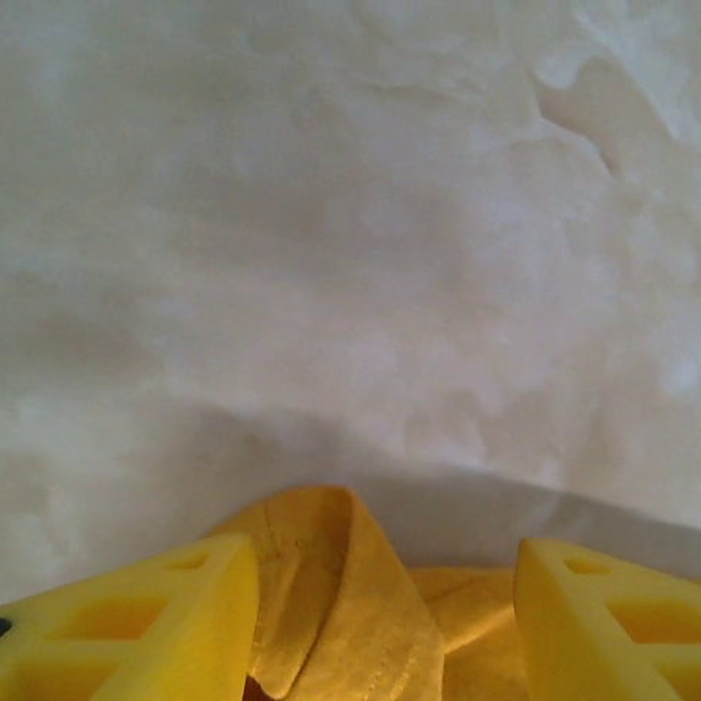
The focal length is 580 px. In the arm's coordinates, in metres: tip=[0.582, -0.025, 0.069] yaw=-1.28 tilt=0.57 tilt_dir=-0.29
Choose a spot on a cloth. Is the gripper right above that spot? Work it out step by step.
Cloth: at (359, 627)
Where the gripper would land: (335, 514)
Offset right in the image ≈ 0.002 m
Offset up in the image ≈ -0.018 m
Image right, in the arm's axes = (cos(yaw), sin(yaw)) = (cos(-1.28), sin(-1.28)) = (0.287, -0.958)
Image up, in the arm's axes = (-sin(yaw), cos(yaw)) = (0.958, 0.287)
Move = offset right × image right + offset up × image up = 0.002 × (0.287, -0.958) + (-0.018) × (0.958, 0.287) = (-0.017, -0.007) m
Target = tip + move = (0.582, -0.025) + (-0.017, -0.007) = (0.565, -0.032) m
Distance to move = √((-0.017)² + (-0.007)²) = 0.018 m
Lined up (within 0.02 m)? 0.018 < 0.02, so yes
